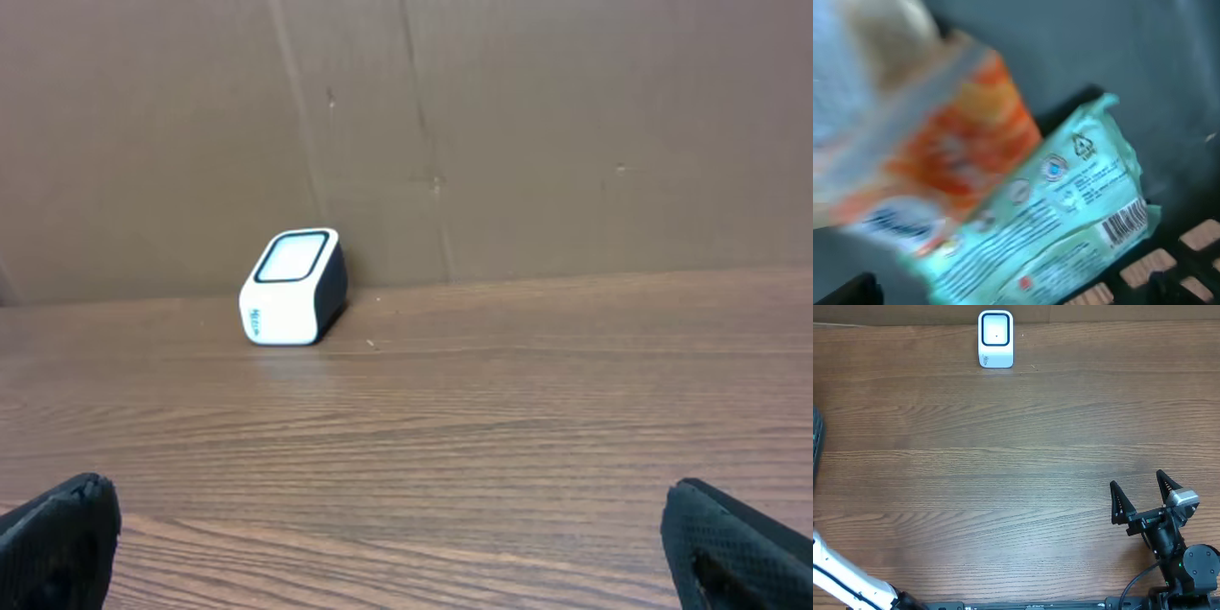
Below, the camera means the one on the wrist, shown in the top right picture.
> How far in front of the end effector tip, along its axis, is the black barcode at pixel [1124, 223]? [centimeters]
6.1
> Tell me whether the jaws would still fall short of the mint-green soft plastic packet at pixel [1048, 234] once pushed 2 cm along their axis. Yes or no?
Yes
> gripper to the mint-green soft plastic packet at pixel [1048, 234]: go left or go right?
right
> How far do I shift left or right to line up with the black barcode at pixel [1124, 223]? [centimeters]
right: 6.0
